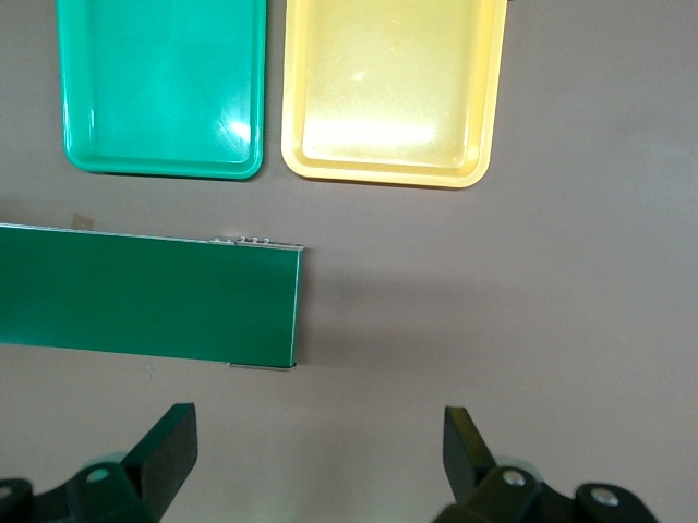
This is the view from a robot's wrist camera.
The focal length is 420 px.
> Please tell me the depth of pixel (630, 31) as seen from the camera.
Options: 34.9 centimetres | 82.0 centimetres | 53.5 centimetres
53.5 centimetres
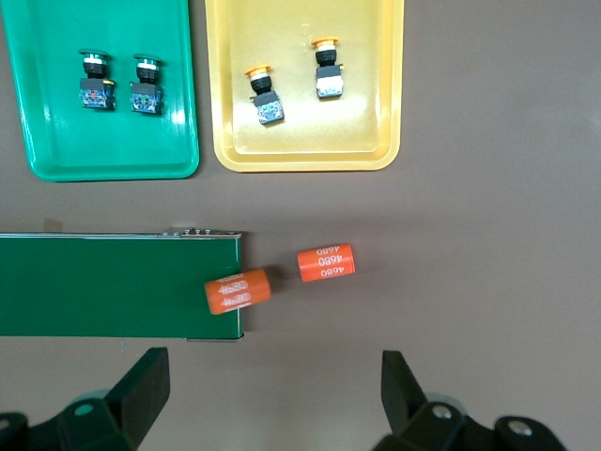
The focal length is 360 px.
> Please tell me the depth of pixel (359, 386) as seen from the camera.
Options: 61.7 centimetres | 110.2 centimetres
61.7 centimetres
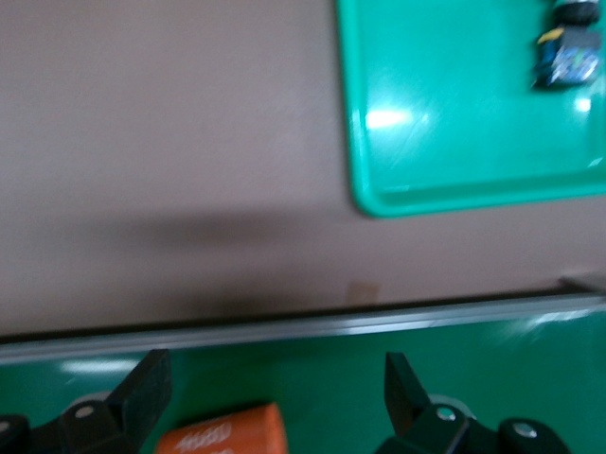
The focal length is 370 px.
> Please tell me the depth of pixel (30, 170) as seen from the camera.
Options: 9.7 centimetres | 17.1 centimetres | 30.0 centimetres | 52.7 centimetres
30.0 centimetres
